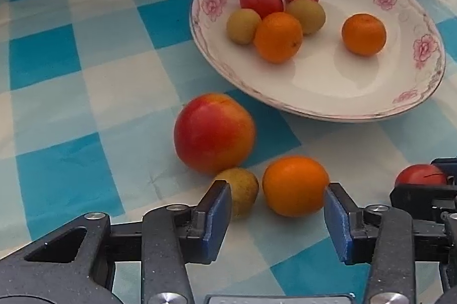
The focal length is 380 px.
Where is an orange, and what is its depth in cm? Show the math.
Location: (294, 181)
Endpoints: (286, 216), (302, 156)
Apparent span = sqrt((302 - 286)**2 + (216 - 156)**2) = 62 px
Real span ~ 3.1 cm
Distance = focal length * real span / apparent span = 380 * 3.1 / 62 = 19.0 cm
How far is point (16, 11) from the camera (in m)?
0.254
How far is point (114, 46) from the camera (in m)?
0.251
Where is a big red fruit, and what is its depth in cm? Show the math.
Location: (215, 131)
Endpoints: (188, 165), (238, 103)
Apparent span = sqrt((238 - 188)**2 + (165 - 103)**2) = 80 px
Real span ~ 4.1 cm
Distance = focal length * real span / apparent span = 380 * 4.1 / 80 = 19.5 cm
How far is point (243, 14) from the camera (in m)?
0.252
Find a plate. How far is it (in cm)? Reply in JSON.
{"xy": [327, 83], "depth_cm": 25.3}
